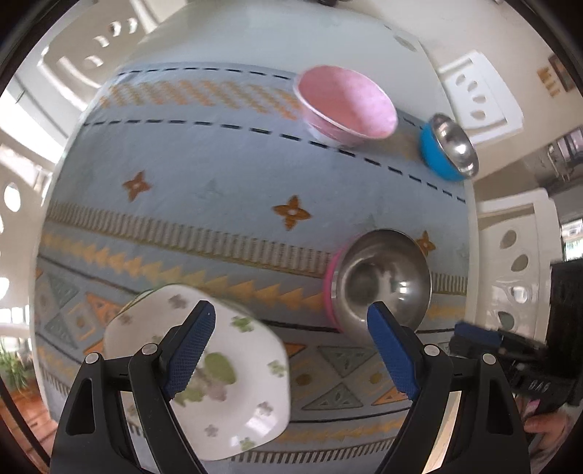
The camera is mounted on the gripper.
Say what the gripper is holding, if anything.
Nothing
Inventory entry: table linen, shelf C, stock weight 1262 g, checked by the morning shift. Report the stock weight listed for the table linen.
The listed stock weight is 1262 g.
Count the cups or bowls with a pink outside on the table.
There are two of them.
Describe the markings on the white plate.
Green plant-like shapes
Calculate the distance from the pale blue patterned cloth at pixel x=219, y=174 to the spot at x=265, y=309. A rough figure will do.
6 inches
